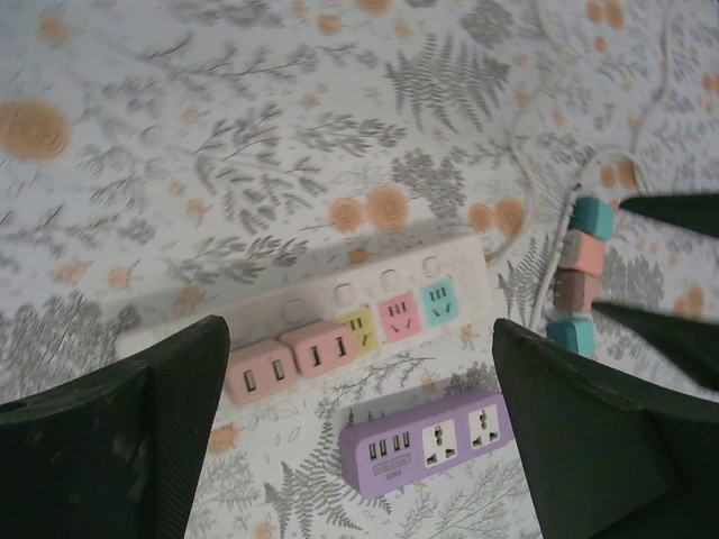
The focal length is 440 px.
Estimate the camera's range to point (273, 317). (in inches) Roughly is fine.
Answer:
12 inches
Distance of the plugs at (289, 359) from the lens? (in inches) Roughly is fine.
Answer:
11 inches
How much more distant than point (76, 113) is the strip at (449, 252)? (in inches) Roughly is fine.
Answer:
4 inches
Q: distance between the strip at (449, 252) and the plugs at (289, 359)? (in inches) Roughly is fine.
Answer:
7 inches
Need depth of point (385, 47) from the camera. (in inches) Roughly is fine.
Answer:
16 inches
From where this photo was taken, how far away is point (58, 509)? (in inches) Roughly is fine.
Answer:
3 inches
